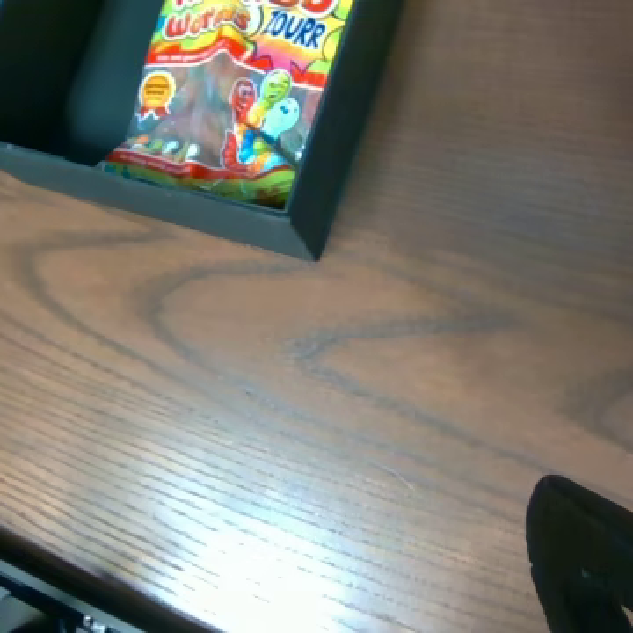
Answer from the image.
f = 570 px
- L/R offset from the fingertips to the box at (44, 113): Left 0.127 meters.
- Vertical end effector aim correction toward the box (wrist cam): Up.
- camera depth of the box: 0.361 meters.
